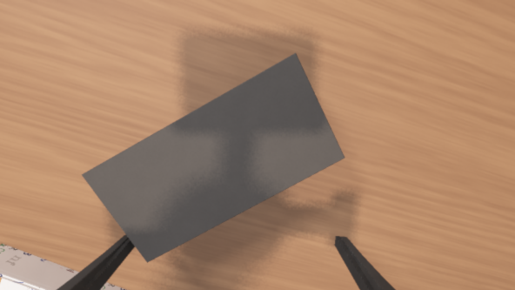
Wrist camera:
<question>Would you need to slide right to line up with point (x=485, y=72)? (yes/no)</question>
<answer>yes</answer>
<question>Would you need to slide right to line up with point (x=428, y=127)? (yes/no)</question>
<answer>yes</answer>
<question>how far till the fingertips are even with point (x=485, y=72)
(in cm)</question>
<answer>around 2.3 centimetres</answer>
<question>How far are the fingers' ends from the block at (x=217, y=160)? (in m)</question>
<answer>around 0.046 metres</answer>
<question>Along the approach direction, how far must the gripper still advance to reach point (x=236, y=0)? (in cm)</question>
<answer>around 1.9 centimetres</answer>
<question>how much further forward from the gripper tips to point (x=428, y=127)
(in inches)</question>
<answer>around 0.8 inches</answer>
